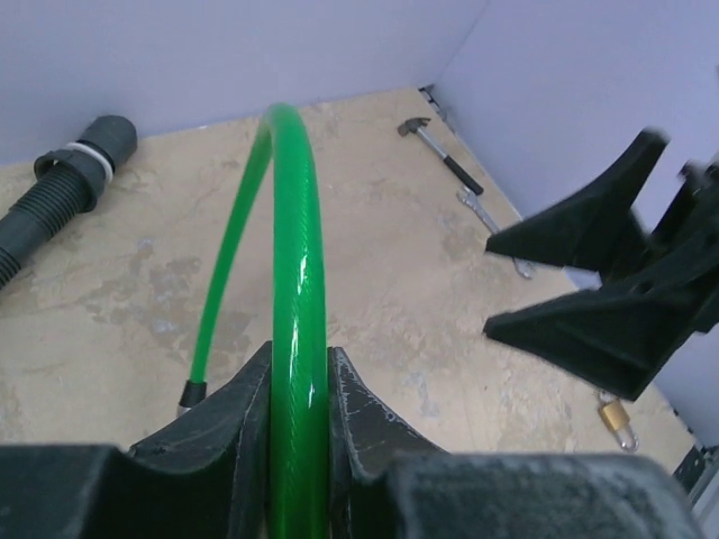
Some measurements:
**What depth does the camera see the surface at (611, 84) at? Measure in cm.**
68.2 cm

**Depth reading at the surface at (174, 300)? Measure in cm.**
50.1 cm

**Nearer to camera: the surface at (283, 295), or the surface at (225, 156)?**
The surface at (283, 295)

